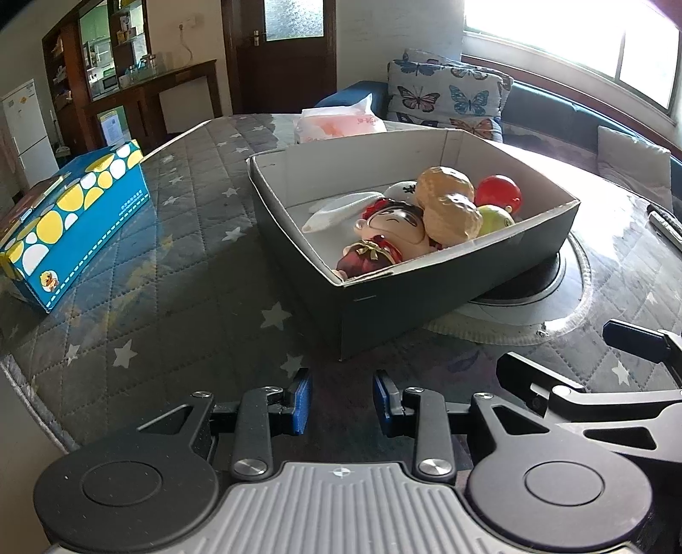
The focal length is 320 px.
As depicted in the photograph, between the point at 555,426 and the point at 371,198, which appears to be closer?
the point at 555,426

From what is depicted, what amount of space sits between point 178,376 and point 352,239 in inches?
7.14

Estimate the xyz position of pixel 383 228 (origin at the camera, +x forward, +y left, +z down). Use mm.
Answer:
(224, -29, -52)

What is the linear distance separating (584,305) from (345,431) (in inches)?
9.83

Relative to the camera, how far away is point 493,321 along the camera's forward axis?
0.232 metres

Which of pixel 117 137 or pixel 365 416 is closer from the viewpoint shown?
pixel 365 416

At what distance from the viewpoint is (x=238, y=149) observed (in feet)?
1.555

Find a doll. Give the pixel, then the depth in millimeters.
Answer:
(385, 232), 222 millimeters

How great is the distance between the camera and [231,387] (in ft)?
0.637

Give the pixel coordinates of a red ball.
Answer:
(498,191)

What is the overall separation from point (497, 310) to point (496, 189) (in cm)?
11.8

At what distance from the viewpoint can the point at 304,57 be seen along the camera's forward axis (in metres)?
1.771

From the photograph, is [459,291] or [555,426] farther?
[459,291]

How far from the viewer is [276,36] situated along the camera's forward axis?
1788 mm

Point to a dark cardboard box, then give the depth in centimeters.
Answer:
(383,305), 17.7 centimeters

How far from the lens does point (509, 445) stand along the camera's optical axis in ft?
0.207

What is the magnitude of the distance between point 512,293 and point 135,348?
12.62 inches

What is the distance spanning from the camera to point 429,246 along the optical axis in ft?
0.727

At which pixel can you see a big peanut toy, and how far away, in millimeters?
(448,204), 200 millimeters

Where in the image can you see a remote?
[665, 222]

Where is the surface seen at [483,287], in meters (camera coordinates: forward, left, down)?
(0.235, -0.111, -0.010)

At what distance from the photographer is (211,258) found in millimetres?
280

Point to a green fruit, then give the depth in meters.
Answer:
(494, 219), 0.225 meters
